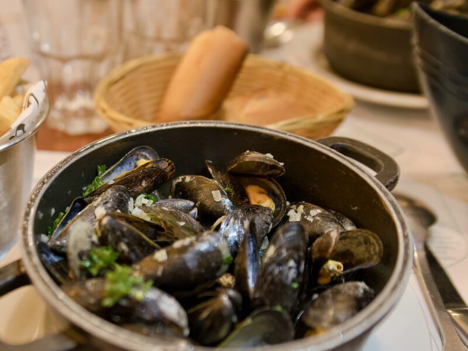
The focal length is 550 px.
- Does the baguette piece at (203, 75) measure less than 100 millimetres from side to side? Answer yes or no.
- Yes.
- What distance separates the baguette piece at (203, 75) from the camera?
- 43 centimetres.
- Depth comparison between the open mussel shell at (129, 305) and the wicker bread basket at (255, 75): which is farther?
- The wicker bread basket lies farther out.
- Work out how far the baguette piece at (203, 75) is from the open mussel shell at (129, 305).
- It comes to 26 centimetres.
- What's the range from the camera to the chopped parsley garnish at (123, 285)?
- Somewhere near 21 centimetres.
